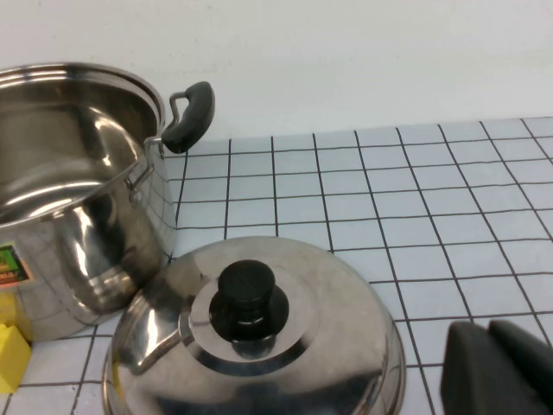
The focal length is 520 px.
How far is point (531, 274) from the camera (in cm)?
44.5
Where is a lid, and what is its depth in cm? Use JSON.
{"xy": [259, 337], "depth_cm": 34.1}
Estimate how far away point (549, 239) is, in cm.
47.5
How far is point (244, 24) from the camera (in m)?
0.52
